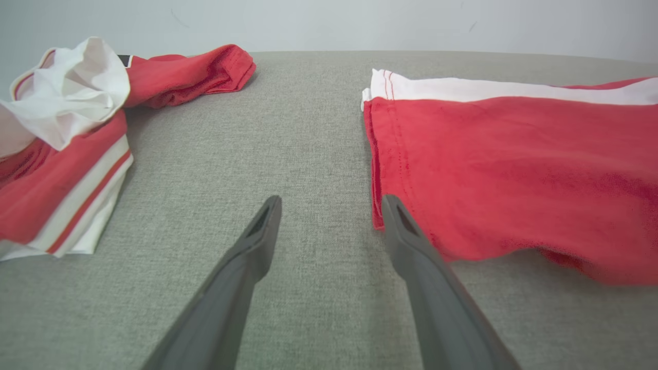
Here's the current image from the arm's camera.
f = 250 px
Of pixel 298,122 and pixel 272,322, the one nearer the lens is pixel 272,322.
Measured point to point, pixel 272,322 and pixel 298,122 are 0.15 m apart.
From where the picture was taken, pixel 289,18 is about 0.47 m away.
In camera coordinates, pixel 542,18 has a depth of 0.45 m.
